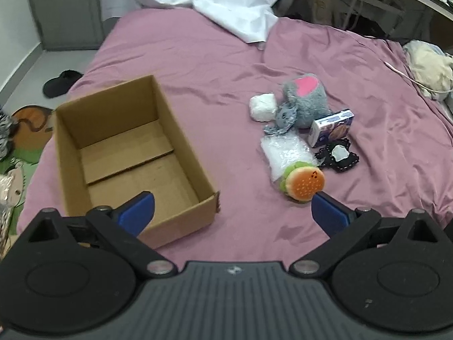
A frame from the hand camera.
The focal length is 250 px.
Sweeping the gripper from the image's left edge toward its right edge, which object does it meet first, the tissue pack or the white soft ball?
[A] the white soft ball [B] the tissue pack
A

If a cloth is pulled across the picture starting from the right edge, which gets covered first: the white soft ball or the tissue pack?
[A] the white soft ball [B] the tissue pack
B

